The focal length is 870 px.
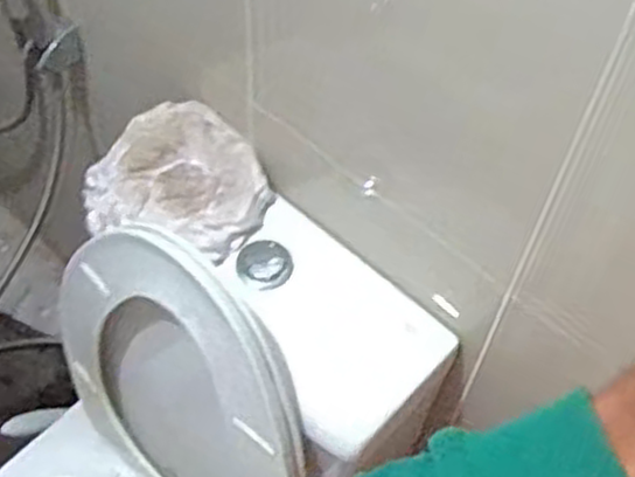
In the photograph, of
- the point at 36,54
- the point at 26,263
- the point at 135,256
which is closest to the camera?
the point at 135,256

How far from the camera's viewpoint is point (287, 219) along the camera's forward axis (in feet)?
2.815

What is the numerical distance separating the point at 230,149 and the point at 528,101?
0.944ft

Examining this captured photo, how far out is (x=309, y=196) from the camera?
2.836 feet

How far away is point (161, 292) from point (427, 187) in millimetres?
271

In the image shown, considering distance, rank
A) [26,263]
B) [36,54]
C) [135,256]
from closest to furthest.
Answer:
[135,256]
[36,54]
[26,263]

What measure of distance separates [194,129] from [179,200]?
0.077 meters

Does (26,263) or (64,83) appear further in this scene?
(26,263)

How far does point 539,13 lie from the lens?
2.447ft

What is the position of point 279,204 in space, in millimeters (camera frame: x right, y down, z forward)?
(-37, -34, 861)

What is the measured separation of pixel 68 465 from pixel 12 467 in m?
0.072

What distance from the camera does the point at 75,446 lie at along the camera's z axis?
106.4 centimetres

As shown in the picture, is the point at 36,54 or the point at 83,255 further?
the point at 36,54

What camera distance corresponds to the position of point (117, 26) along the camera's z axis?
41.36 inches

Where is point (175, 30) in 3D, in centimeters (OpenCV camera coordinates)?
(-17.8, -26.0, 109.0)

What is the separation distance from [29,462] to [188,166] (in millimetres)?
456

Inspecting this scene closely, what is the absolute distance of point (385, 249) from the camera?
0.845m

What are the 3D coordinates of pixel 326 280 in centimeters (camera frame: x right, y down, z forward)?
(0.8, 4.0, 84.4)

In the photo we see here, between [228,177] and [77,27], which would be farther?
[77,27]

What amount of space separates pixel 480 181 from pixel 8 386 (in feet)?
3.100

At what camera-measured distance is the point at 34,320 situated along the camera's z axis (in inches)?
61.66

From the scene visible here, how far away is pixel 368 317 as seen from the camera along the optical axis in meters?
0.829

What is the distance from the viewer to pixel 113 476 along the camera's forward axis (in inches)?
41.93
